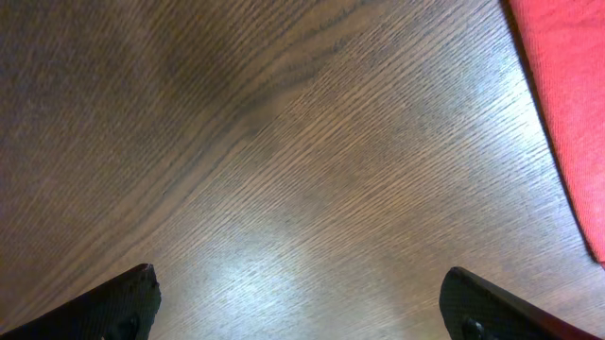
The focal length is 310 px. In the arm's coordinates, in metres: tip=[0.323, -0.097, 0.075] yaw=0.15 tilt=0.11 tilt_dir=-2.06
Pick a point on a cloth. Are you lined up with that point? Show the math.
Cloth: at (561, 24)
Spot straight below the gripper: (310, 155)
Error right in the image: about 0.101 m
Error up in the image: about 0.068 m
Image right, in the arm's axes = (cos(yaw), sin(yaw)) = (cos(0.15), sin(0.15)) = (0.989, 0.149)
Image up, in the arm's axes = (-sin(yaw), cos(yaw)) = (-0.149, 0.989)
Move = error right * image right + error up * image up = 0.101 * (0.989, 0.149) + 0.068 * (-0.149, 0.989) = (0.090, 0.082) m
Target = tip + move = (0.323, -0.097) + (0.090, 0.082) = (0.413, -0.015) m
Length of the move = sqrt(0.090^2 + 0.082^2) = 0.122 m
Lined up (within 0.02 m)? 0.122 >= 0.02, so no
